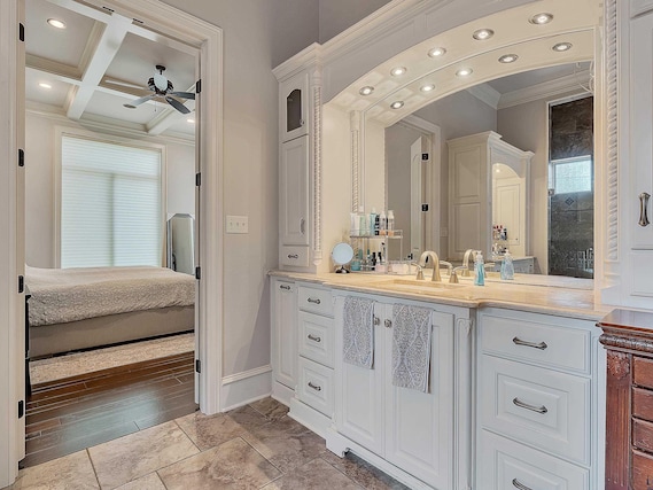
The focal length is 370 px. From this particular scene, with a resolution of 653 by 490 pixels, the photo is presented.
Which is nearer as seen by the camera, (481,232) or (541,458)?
(541,458)

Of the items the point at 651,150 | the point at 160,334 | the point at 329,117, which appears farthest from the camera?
the point at 160,334

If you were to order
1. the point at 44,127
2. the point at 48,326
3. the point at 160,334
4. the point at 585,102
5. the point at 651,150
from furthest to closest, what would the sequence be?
the point at 44,127
the point at 160,334
the point at 48,326
the point at 585,102
the point at 651,150

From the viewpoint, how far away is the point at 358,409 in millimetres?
1886

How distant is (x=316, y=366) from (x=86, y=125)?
19.1 ft

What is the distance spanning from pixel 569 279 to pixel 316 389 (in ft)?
5.02

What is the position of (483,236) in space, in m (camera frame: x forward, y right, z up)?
(2.24, 0.96, 0.05)

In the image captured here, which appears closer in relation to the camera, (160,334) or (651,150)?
(651,150)

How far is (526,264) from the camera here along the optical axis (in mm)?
2057

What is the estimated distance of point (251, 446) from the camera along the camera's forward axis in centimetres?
206

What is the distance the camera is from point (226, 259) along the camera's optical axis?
2.54 m

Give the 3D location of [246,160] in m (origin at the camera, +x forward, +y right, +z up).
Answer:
(2.64, -0.57, 0.60)

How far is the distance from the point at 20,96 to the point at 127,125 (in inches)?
193

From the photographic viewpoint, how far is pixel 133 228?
6.42 meters

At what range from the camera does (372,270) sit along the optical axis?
2.73 meters

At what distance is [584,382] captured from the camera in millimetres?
1233

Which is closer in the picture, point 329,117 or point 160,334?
point 329,117

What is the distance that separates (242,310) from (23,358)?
1.19 meters

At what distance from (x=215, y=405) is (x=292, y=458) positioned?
30.6 inches

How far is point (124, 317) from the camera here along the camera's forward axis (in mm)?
3921

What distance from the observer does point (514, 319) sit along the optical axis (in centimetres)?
140

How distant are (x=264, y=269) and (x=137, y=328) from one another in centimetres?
213

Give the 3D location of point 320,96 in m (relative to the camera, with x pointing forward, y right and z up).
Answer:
(2.59, -0.04, 1.04)
